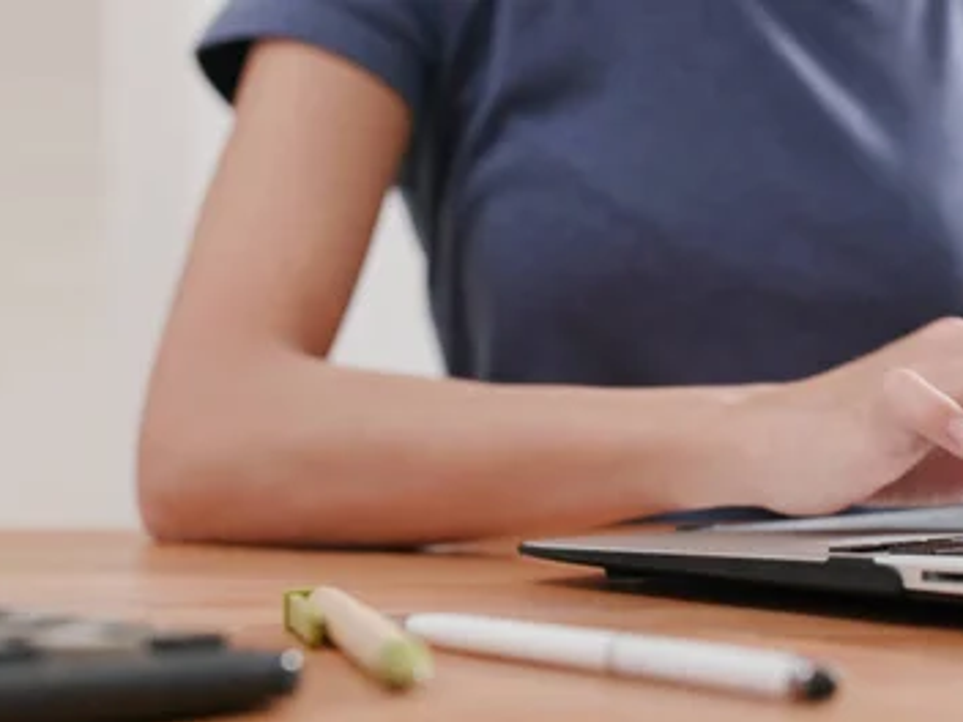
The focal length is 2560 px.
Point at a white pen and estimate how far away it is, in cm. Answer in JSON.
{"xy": [630, 657], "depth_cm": 69.7}
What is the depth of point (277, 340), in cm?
115.0
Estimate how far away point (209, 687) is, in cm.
63.6
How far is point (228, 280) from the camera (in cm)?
116.4
